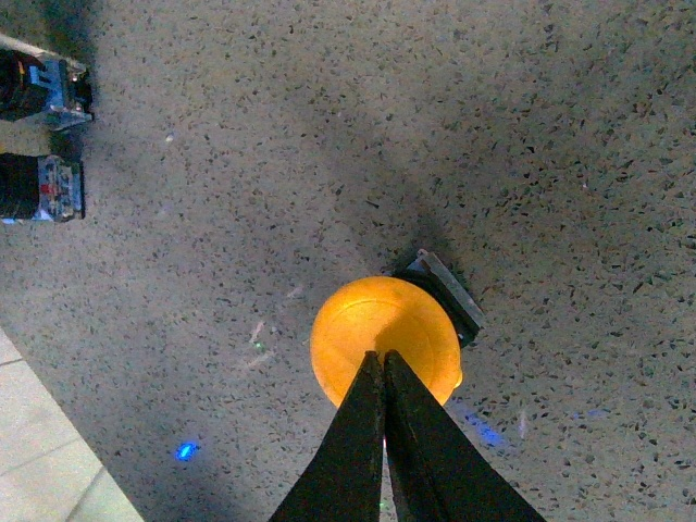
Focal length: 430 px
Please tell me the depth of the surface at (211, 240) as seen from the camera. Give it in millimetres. Its depth is about 211 millimetres.
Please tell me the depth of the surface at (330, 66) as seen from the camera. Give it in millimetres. Its depth is about 180 millimetres.
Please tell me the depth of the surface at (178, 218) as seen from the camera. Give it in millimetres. Its depth is about 218 millimetres.
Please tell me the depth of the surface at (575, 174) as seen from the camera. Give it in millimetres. Its depth is about 146 millimetres.
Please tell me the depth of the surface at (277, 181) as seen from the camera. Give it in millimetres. Its depth is about 194 millimetres.
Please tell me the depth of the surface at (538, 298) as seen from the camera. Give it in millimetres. Its depth is about 154 millimetres.
